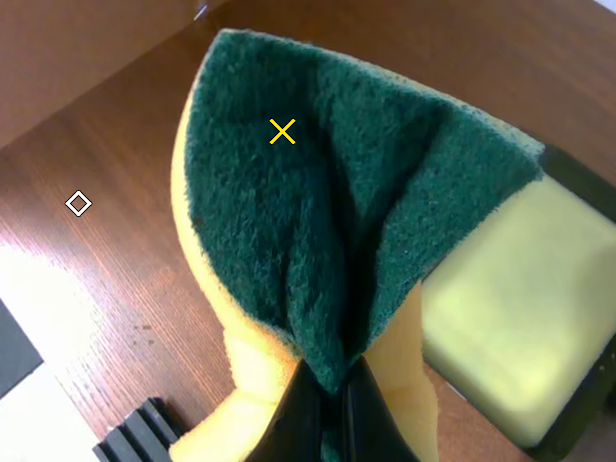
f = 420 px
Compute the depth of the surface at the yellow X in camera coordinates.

8.6 centimeters

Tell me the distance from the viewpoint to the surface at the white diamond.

48.1 centimeters

